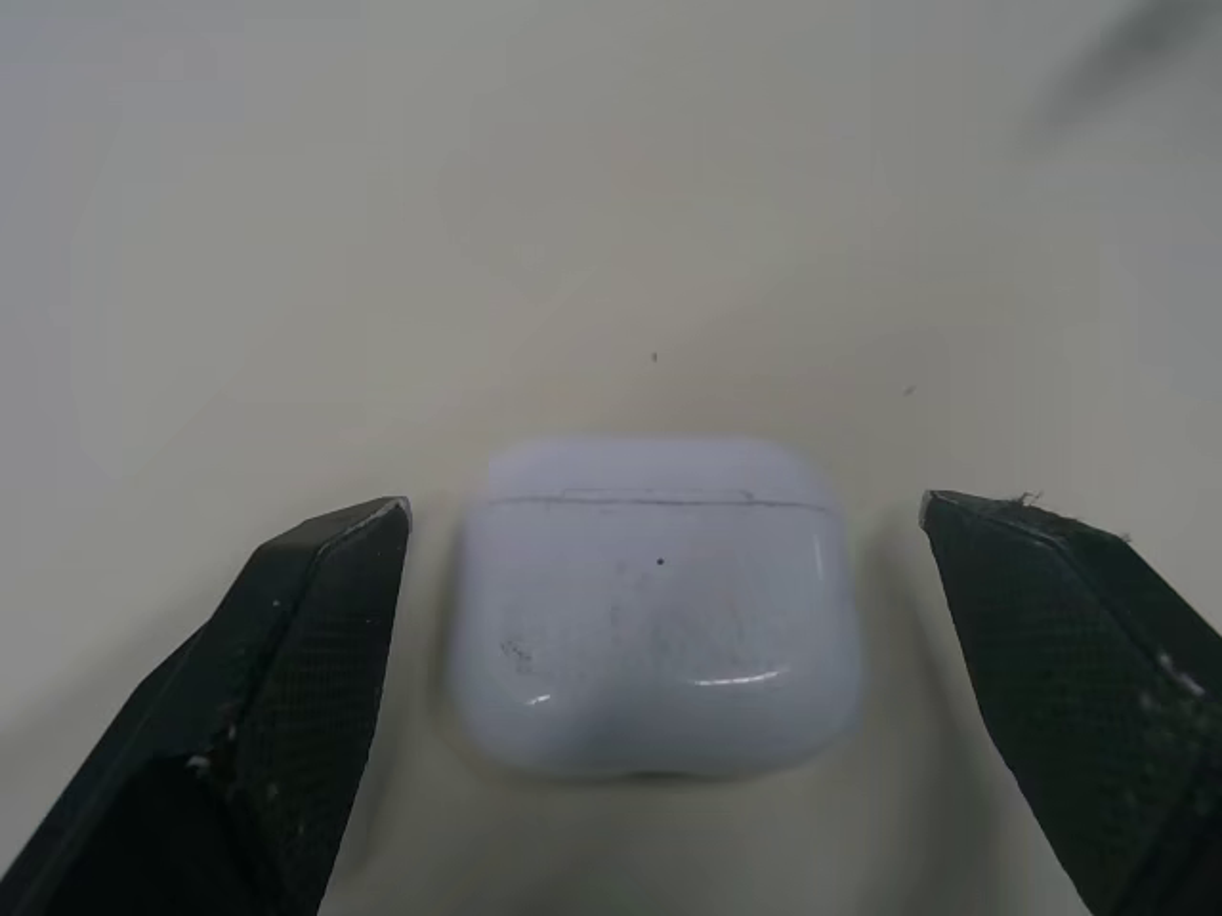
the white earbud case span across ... 48 millimetres
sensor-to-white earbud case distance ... 84 millimetres
